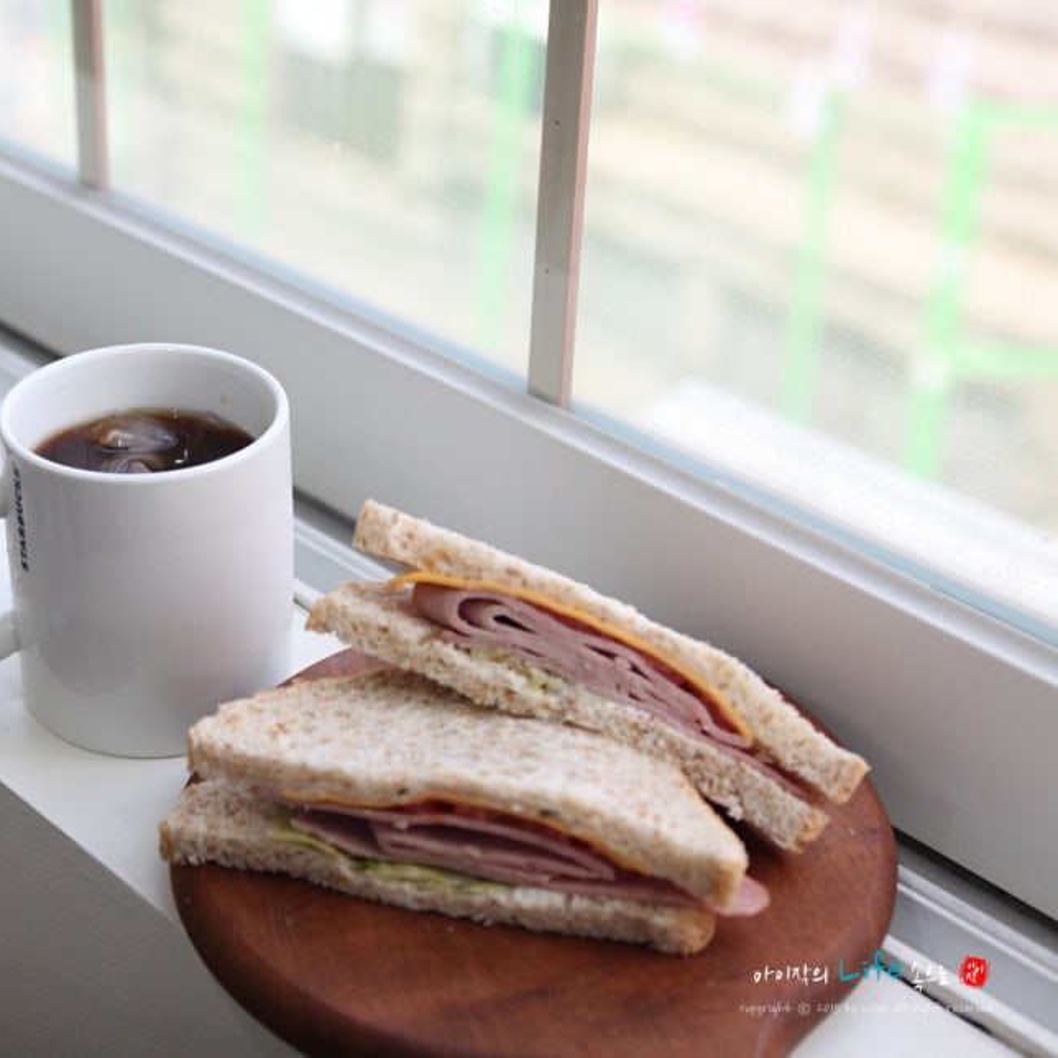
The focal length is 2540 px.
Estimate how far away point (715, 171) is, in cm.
70.6
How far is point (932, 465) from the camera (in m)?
0.687
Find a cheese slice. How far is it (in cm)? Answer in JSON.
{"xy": [593, 626], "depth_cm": 65.3}
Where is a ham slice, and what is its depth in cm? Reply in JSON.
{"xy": [493, 851], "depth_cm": 63.2}
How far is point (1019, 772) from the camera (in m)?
0.673
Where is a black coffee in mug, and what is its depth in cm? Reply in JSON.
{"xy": [145, 441], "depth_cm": 71.6}
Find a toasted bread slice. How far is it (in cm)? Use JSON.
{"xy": [469, 768], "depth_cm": 63.0}
